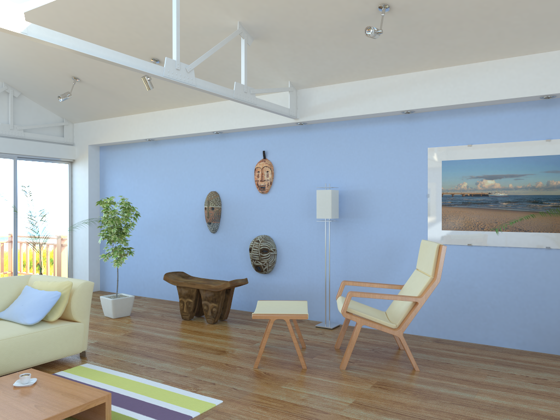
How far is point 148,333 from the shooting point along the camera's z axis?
489 cm

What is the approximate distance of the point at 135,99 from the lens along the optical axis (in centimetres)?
626

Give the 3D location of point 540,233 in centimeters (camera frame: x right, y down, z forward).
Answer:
(226, 21, 421)

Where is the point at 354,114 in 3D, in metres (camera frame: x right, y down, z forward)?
(0.75, -0.97, 4.94)

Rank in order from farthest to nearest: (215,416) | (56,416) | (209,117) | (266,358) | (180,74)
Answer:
(209,117) > (266,358) > (180,74) > (215,416) > (56,416)

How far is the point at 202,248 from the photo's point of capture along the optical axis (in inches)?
248

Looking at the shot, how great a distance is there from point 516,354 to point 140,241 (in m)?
4.94

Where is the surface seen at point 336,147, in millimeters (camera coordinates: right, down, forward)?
(609, -675, 5270)

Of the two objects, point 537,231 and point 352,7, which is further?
point 537,231

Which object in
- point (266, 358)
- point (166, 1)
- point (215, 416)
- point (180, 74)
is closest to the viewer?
point (215, 416)

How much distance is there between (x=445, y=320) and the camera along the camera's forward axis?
4.66 metres

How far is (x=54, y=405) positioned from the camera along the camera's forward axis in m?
2.59

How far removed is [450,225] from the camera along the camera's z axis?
4.62 m

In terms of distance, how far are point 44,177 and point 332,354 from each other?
516 centimetres

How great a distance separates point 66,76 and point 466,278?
17.0ft

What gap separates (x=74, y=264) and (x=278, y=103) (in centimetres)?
423

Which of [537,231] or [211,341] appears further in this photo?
[211,341]

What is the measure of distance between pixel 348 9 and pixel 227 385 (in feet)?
10.2

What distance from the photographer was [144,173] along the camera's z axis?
22.5 ft

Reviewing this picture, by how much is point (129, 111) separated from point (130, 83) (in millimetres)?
797

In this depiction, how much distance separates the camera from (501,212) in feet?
14.4

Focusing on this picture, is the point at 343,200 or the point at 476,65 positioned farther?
the point at 343,200

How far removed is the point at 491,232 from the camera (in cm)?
442
